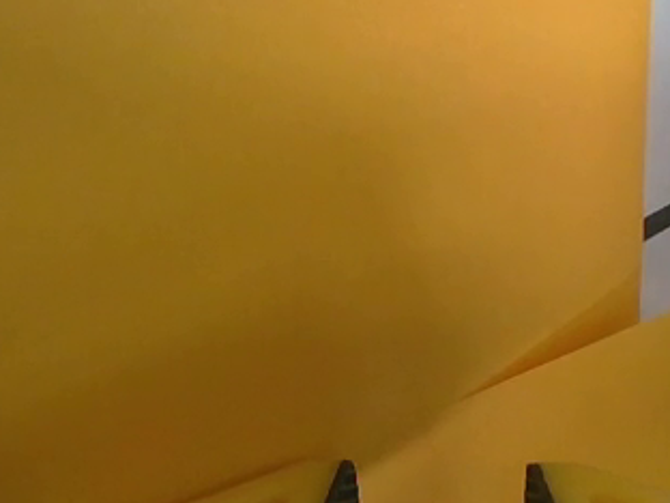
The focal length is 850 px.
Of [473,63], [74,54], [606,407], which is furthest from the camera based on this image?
[606,407]

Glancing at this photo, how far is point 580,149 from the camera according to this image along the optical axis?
0.112m

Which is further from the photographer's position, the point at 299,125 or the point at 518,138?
the point at 518,138

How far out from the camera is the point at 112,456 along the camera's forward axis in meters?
0.079

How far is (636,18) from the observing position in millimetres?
113

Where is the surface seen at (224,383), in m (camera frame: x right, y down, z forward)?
(-0.010, 0.013, 0.085)

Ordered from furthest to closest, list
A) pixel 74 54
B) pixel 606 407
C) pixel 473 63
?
pixel 606 407 > pixel 473 63 > pixel 74 54

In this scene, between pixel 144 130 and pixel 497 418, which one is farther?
pixel 497 418

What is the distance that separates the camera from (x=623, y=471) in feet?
0.450

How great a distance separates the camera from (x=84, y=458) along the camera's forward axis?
0.253ft

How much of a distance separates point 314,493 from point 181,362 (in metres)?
0.018

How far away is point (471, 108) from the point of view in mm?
97

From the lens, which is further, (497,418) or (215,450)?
(497,418)

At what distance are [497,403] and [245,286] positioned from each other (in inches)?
1.76

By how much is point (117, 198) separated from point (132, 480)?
0.026 m

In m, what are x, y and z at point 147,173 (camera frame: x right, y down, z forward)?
(-0.016, -0.007, 0.074)

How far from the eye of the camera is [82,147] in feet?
0.229

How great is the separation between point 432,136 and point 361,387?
0.096ft

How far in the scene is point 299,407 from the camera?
0.091 metres

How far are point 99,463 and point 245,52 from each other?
0.038 meters

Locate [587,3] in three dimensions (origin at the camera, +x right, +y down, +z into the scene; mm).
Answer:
(33, -32, 106)

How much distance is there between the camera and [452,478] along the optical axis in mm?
110
